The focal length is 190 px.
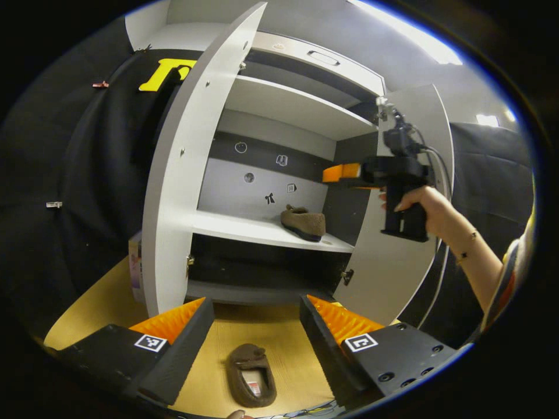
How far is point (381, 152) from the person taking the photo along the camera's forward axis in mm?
484

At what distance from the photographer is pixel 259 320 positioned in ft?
1.64

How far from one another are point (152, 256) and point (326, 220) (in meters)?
0.67

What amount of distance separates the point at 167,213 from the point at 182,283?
0.25 metres

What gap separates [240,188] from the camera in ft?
2.21

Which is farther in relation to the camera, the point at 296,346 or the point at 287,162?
the point at 287,162

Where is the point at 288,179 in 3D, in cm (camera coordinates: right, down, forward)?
(3.7, -13.3, 72.0)

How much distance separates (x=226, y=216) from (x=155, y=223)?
1.540ft

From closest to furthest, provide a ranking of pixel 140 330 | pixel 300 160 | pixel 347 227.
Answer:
1. pixel 140 330
2. pixel 347 227
3. pixel 300 160

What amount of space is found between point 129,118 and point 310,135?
82.2cm

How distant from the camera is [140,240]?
0.40 metres

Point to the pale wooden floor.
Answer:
(88, 308)

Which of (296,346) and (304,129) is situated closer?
(296,346)

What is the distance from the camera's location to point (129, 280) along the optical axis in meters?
0.46

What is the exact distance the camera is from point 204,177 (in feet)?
2.06

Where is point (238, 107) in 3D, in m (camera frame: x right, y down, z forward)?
(-0.130, -0.405, 0.546)

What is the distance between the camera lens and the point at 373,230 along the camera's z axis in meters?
0.47

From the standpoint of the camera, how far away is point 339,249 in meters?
0.52
